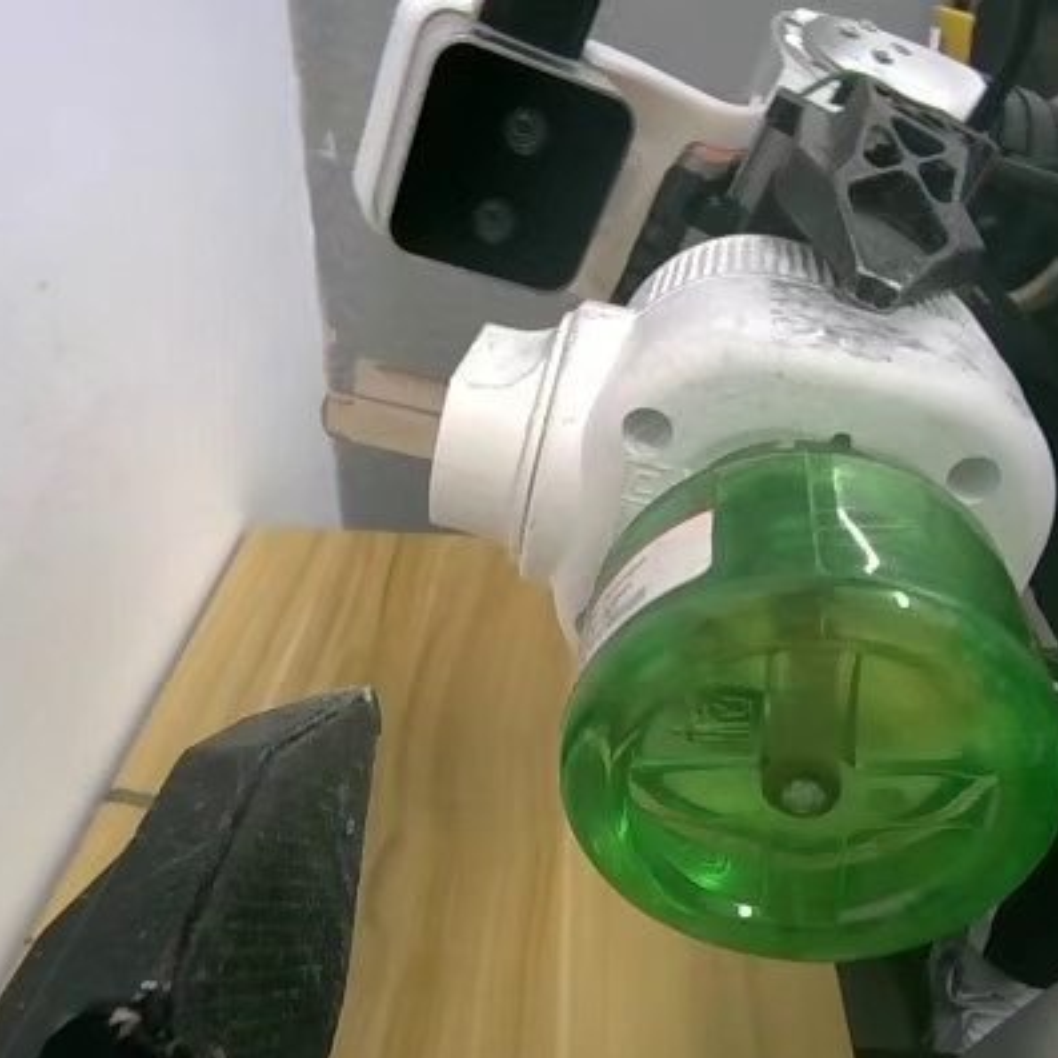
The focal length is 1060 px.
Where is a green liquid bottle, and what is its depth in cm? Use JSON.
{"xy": [819, 739], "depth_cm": 9.2}
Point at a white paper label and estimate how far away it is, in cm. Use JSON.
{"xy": [670, 560], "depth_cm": 9.7}
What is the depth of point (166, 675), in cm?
50.9
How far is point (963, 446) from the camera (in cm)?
11.1
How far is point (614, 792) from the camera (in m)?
0.096
